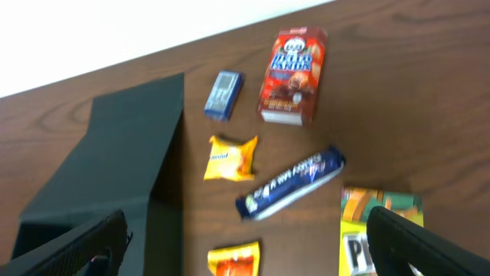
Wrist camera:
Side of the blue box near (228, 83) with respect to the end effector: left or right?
Left
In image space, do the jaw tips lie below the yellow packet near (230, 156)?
Yes
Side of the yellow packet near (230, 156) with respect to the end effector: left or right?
Left
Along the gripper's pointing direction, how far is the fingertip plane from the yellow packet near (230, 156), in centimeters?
21.6 centimeters
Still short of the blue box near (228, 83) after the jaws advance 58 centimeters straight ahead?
No
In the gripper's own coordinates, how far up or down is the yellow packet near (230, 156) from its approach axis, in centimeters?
Down: 8.9 centimeters
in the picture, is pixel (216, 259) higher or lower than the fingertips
Lower
